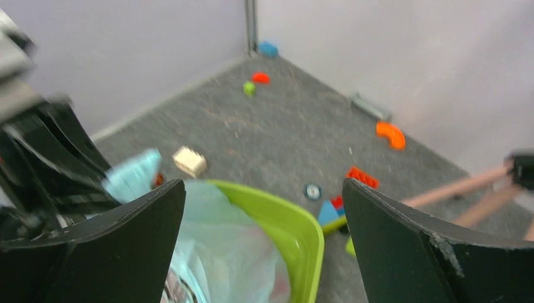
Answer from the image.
Sliding the tripod leg at (x=483, y=180) over to the bag at (x=228, y=269) would move it in the image in this vertical direction: down.
Moving the tripod leg at (x=483, y=180) over to the bag at (x=228, y=269) requires a horizontal shift in the frame to the left.
toward the lime-green plastic tub at (x=289, y=224), the camera-relative depth direction for the bag at (x=228, y=269): farther
Pushing the lime-green plastic tub at (x=289, y=224) to the tripod leg at (x=483, y=180) moves it, in depth from the camera, closer
If the tripod leg at (x=483, y=180) were picked up and set down at the lime-green plastic tub at (x=289, y=224), it would have traveled across the image to the left.
